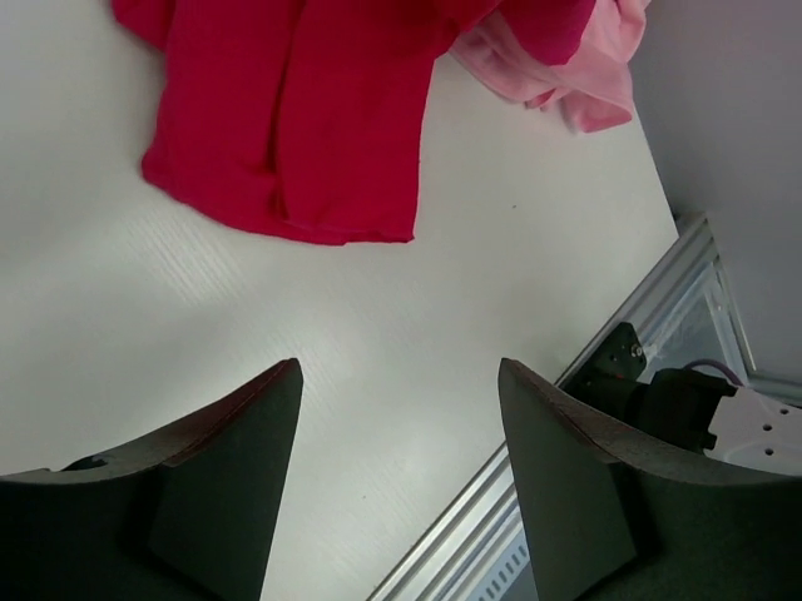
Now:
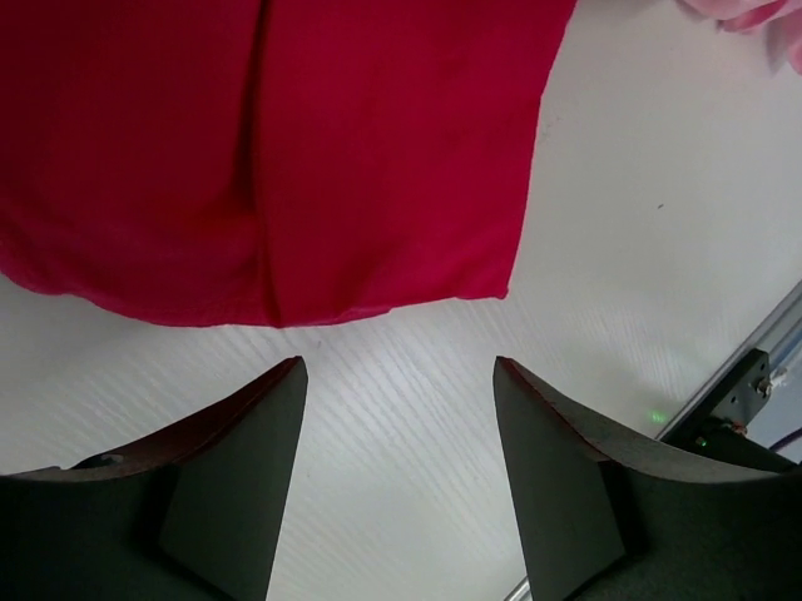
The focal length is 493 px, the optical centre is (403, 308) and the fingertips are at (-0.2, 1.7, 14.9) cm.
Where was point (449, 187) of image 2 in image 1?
[372, 172]
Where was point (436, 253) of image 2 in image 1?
[368, 206]
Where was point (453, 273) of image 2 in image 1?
[378, 219]
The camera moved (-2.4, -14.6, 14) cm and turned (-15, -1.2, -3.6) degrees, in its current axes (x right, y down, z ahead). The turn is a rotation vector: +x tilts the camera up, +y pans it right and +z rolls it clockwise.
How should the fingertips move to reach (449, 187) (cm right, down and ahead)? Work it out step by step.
Match in image 1: (372, 172)
Lens distortion: small
Corrected for the turn = (372, 172) rotated by (15, 1.2, 3.6) degrees = (393, 17)
Shift in y = 17 - 187 = -170 px
Pixels from centre = 17 - 308 = -291 px
Depth = (focal length * move down - pixels from centre * move ahead) / shift = (493 * (-14.6) - (-291) * 14) / (-170) = (-7197.8 - (-4074)) / (-170) = -3123.8 / (-170) = 18.4 cm
Right of the camera = (x - centre x) * depth / focal length = (449 - 403) * 18.4 / 493 = 1.7 cm
Down from the camera = (y - centre y) * depth / focal length = (187 - 308) * 18.4 / 493 = -4.5 cm
From the fingertips = (right, down, depth) - fingertips = (1.7, -4.5, 18.4) - (-0.2, 1.7, 14.9) = (1.9, -6.2, 3.5) cm
Would closing now pinch that exact spot? no
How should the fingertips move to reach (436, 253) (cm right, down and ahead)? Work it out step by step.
Match in image 1: (368, 206)
Lens distortion: small
Corrected for the turn = (368, 206) rotated by (15, 1.2, 3.6) degrees = (387, 59)
Shift in y = 59 - 253 = -194 px
Pixels from centre = 59 - 308 = -249 px
Depth = (focal length * move down - pixels from centre * move ahead) / shift = (493 * (-14.6) - (-249) * 14) / (-194) = (-7197.8 - (-3486)) / (-194) = -3711.8 / (-194) = 19.1 cm
Right of the camera = (x - centre x) * depth / focal length = (436 - 403) * 19.1 / 493 = 1.3 cm
Down from the camera = (y - centre y) * depth / focal length = (253 - 308) * 19.1 / 493 = -2.1 cm
From the fingertips = (right, down, depth) - fingertips = (1.3, -2.1, 19.1) - (-0.2, 1.7, 14.9) = (1.5, -3.8, 4.2) cm
Would closing now pinch that exact spot? no
